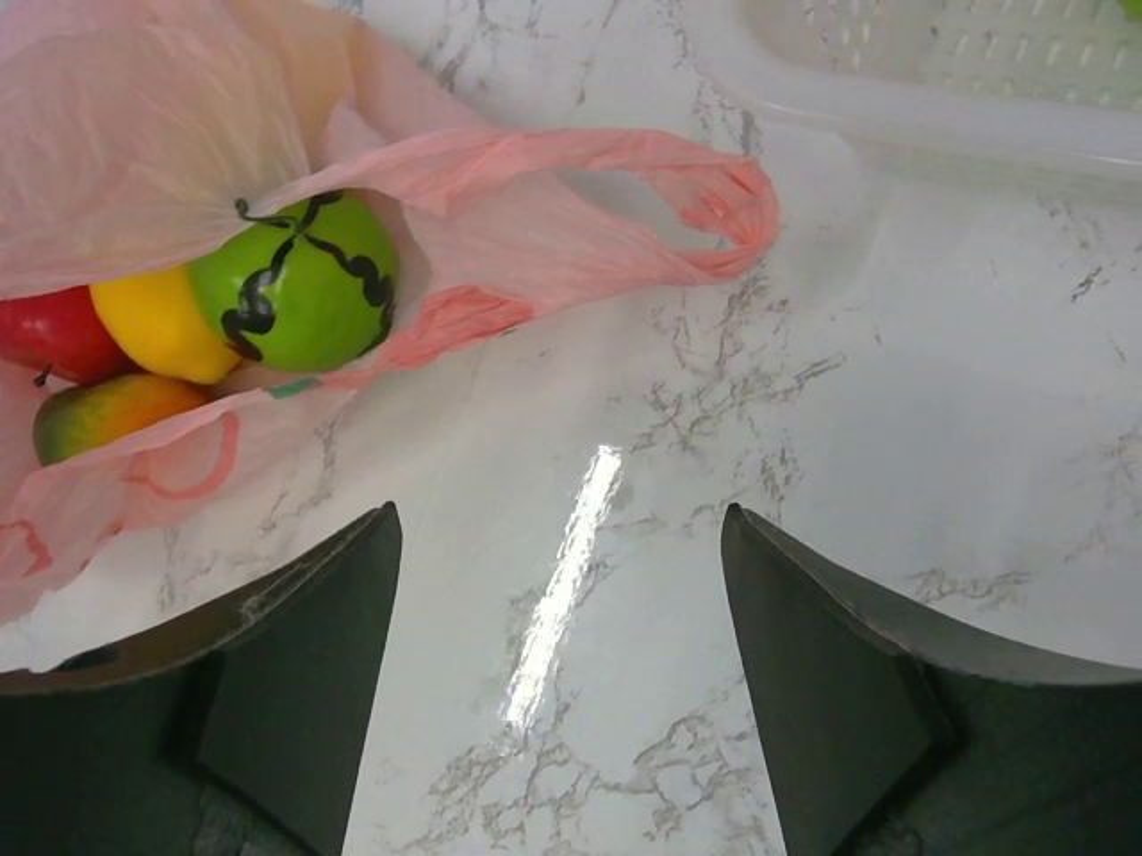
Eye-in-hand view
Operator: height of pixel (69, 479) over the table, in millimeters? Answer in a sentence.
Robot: Its height is 95 millimeters.
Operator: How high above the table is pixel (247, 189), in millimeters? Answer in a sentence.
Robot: Its height is 86 millimeters.
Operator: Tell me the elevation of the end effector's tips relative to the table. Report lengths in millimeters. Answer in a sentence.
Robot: The tips are 126 millimeters up.
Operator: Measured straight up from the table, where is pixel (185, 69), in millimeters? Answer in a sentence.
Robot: Its height is 104 millimeters.
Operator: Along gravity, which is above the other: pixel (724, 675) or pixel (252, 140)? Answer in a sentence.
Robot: Pixel (252, 140) is higher.
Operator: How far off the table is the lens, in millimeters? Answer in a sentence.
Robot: The camera is at 265 millimeters.
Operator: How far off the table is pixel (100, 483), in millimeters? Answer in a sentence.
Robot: It's 83 millimeters up.
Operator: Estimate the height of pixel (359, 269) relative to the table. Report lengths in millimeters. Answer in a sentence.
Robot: It's 50 millimeters up.
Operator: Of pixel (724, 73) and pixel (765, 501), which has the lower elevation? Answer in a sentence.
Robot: Pixel (765, 501) is lower.
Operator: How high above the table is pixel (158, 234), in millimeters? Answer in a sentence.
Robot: It's 104 millimeters up.
